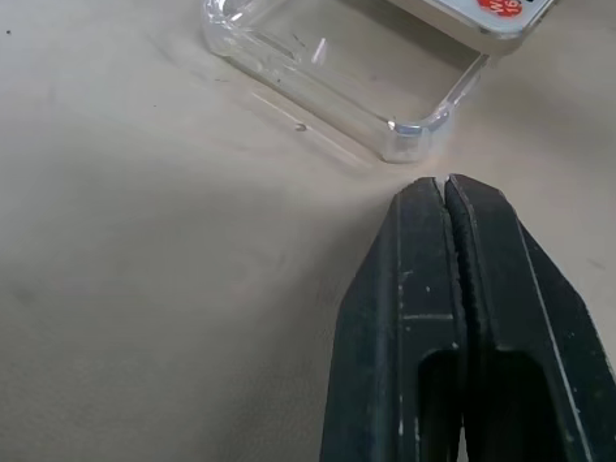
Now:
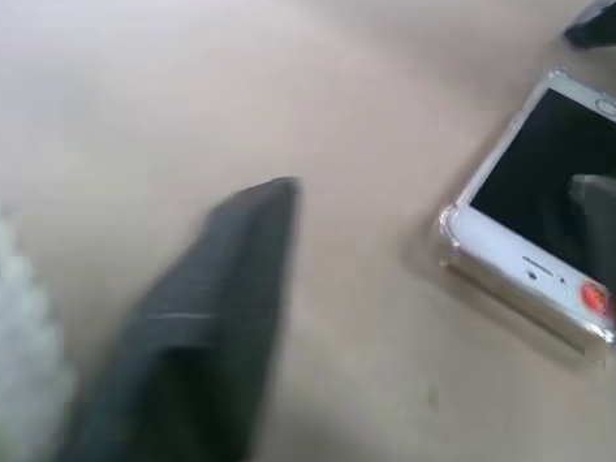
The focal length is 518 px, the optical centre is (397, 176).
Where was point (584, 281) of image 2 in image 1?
out of view
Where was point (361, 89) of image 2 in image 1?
out of view
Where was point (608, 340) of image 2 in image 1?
[512, 35]
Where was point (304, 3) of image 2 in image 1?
out of view
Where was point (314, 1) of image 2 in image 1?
out of view
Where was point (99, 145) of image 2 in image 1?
out of view
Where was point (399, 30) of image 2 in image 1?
out of view
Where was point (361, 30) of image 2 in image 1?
out of view
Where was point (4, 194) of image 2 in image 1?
out of view
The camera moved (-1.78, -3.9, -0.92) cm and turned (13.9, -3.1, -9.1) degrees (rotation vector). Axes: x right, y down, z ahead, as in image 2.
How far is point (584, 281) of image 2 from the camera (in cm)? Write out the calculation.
In image 1: out of view, so can't triangulate
Depth by eye: about 13.5 cm
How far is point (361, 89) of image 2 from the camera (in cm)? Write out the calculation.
In image 1: out of view, so can't triangulate
Depth by eye: about 18.0 cm
